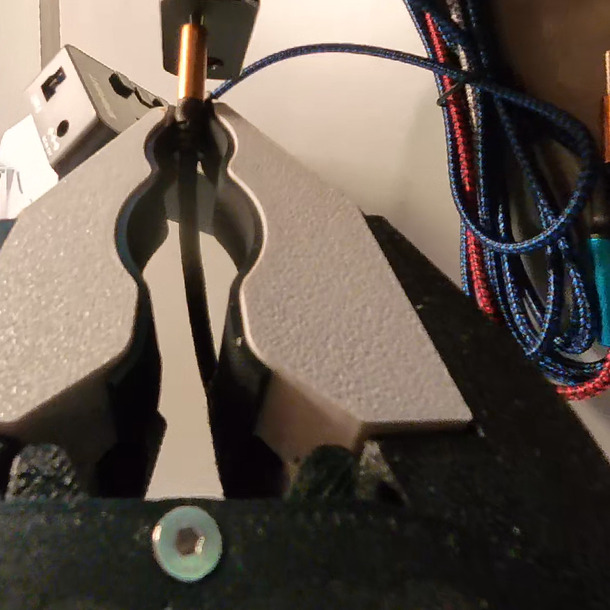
[request] how far away is the spot at (342,278) from the camera in this shot
Report lengths in inches. Just the number.
[reply] 3.5
[request] camera distance: the spot at (101,257) less than the spot at (120,145)?
[reply] Yes.
[request] At what distance from the camera does the spot at (140,346) appear? Report lengths in inches. Just the number.
[reply] 2.9
[request] Estimate how far from the lens the spot at (118,358) is. Report lengths in inches. Just the number.
[reply] 2.8
[request] How far away does the spot at (220,446) sit from the point where this was shot? Report lengths in inches. Just the number.
[reply] 8.8
